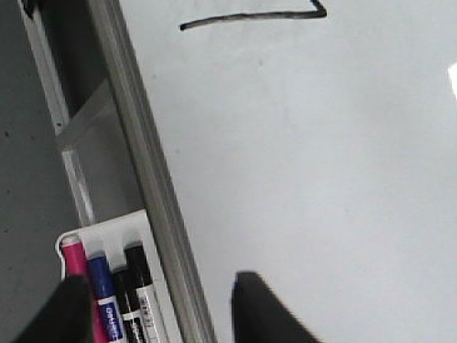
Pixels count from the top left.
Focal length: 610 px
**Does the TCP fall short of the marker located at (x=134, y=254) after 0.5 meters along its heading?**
no

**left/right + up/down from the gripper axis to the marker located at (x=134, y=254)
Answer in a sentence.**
It's 0.023 meters to the left and 0.174 meters down.

